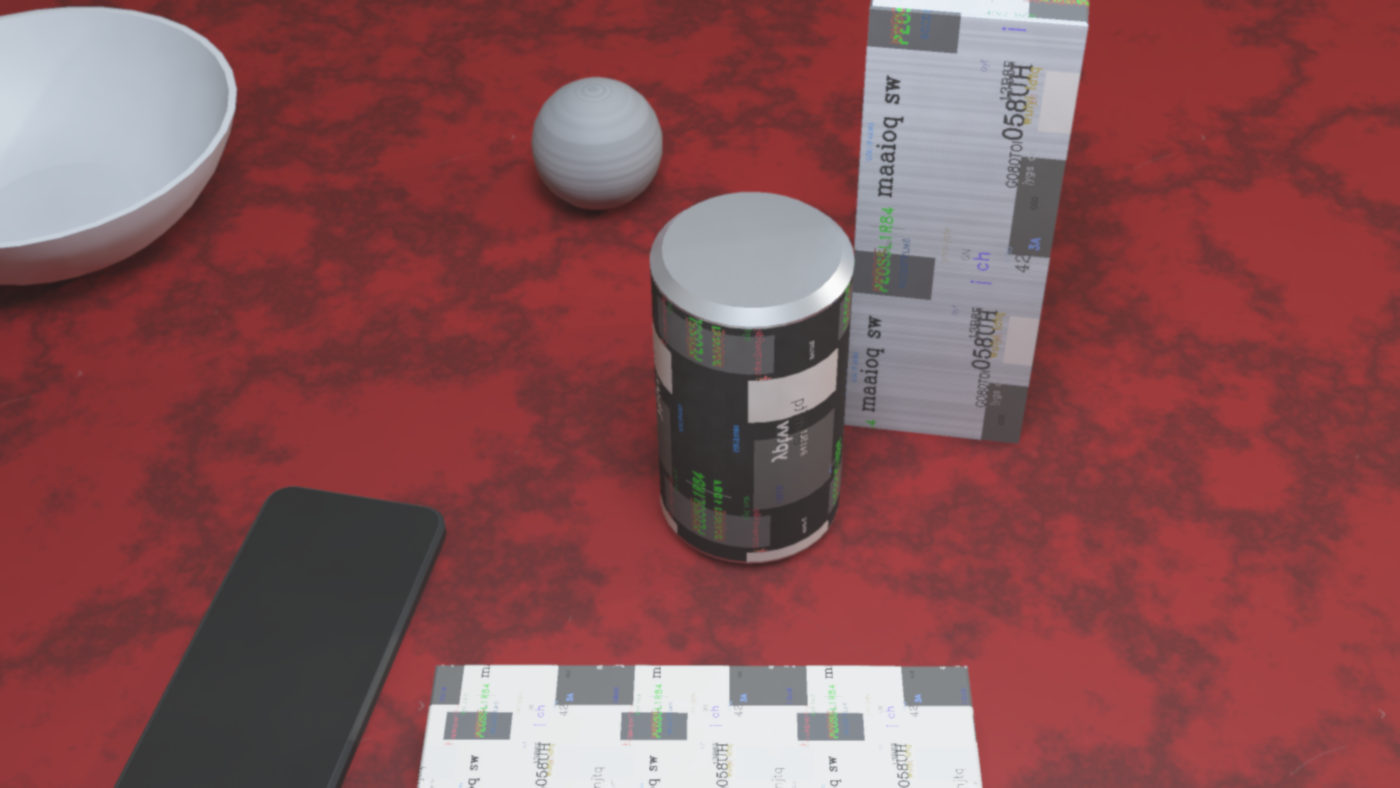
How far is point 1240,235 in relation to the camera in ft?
2.465

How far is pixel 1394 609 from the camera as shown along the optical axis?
0.606 meters

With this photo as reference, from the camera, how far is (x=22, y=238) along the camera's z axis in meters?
0.755

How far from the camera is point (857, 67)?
846 millimetres

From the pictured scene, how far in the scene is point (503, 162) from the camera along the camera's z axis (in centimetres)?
79.6

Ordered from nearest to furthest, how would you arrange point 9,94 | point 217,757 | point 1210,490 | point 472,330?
point 217,757
point 1210,490
point 472,330
point 9,94

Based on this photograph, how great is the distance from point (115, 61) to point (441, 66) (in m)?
0.151

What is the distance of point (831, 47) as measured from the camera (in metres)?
0.858

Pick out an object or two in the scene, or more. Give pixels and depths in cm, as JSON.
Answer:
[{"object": "can", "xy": [751, 373], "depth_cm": 55.3}]

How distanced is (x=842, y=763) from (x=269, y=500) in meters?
0.243

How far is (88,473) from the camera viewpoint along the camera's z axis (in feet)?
2.167

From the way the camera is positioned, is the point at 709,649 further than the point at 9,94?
No

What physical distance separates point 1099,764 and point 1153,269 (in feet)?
0.828

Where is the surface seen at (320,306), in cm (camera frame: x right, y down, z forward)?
(-15.8, -3.7, 72.7)

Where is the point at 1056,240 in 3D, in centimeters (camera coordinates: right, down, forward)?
(15.4, -6.6, 75.1)

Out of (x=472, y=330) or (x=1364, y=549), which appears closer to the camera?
(x=1364, y=549)

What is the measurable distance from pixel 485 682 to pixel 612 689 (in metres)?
0.040

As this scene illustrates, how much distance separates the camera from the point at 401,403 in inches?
26.97
